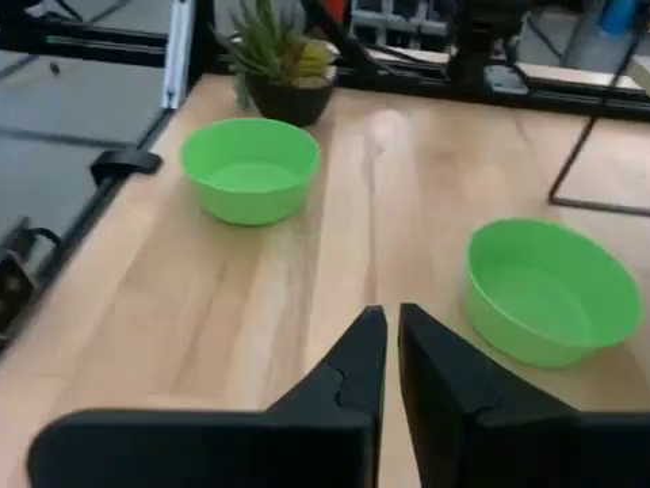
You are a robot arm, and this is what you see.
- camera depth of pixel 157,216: 0.364 m
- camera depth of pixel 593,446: 0.033 m
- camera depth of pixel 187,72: 0.513 m
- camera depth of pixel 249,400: 0.257 m
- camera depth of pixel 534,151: 0.497 m
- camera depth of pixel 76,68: 2.166 m
